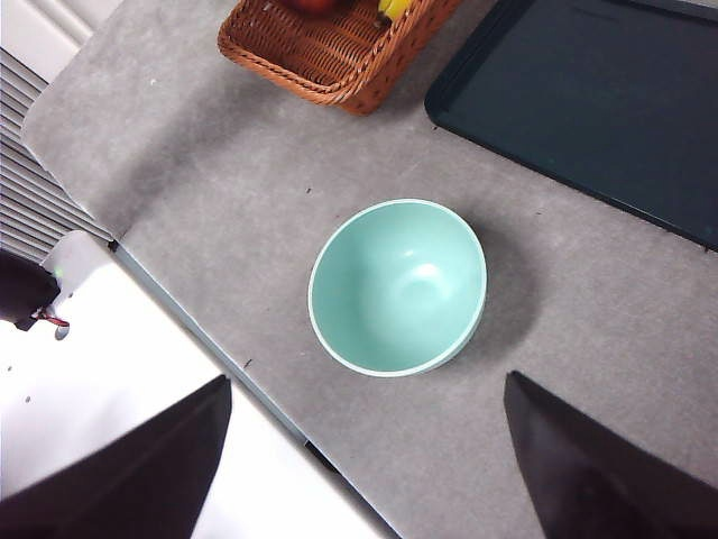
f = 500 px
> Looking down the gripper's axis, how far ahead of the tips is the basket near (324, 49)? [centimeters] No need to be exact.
Close to 44 cm.
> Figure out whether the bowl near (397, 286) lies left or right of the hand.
Looks like right.
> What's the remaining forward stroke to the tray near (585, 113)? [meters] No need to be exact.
Close to 0.28 m.
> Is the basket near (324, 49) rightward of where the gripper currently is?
no
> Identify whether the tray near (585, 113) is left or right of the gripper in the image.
Right, I think.
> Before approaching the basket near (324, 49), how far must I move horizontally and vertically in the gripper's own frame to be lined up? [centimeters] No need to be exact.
Shift 4 cm to the left and 9 cm up.
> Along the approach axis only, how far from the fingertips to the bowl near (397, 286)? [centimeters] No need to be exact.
Around 24 cm to go.
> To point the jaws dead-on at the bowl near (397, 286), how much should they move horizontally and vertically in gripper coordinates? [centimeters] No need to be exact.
The alignment correction needed for the bowl near (397, 286) in gripper coordinates is 2 cm to the right and 8 cm down.
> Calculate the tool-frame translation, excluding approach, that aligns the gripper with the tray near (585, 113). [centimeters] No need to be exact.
To line the gripper up with the tray near (585, 113) in its own frame, it should move 16 cm to the right and 4 cm up.
